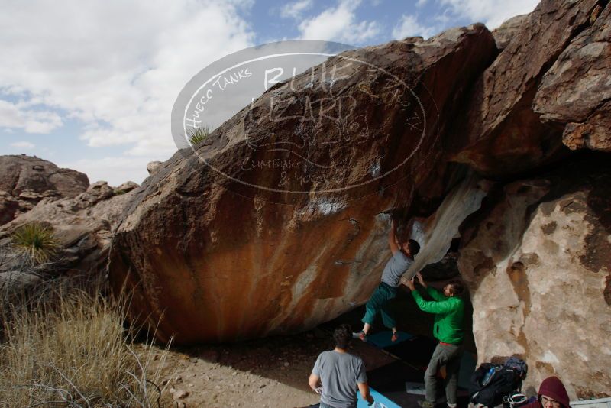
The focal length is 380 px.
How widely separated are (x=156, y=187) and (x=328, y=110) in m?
1.95

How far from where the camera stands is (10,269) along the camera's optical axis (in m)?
4.74

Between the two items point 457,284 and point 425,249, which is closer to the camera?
point 457,284

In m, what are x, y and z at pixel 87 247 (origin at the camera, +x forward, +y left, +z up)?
(5.32, 3.04, -0.60)

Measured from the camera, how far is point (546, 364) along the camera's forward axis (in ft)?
10.1

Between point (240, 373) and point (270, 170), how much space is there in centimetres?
249

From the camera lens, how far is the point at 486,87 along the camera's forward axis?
365 cm

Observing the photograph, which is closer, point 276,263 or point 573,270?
point 573,270

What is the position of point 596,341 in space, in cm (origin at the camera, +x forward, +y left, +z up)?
(285, -217, -103)

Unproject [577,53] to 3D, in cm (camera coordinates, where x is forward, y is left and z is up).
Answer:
(278, -198, 109)

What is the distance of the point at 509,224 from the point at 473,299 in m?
0.85

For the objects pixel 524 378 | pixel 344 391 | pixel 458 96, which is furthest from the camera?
pixel 458 96

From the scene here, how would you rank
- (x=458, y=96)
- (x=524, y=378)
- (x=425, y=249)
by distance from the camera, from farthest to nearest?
(x=425, y=249) > (x=458, y=96) > (x=524, y=378)

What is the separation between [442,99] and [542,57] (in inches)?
34.4

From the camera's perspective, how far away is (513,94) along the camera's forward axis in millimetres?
3369

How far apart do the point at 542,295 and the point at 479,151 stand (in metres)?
1.46

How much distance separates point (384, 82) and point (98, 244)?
447 cm

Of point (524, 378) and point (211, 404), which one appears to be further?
point (211, 404)

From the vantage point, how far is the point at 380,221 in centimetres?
408

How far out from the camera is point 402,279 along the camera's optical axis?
13.4 feet

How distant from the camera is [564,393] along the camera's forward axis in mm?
2537

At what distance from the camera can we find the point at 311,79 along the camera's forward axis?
11.9 ft

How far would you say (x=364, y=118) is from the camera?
3572 mm
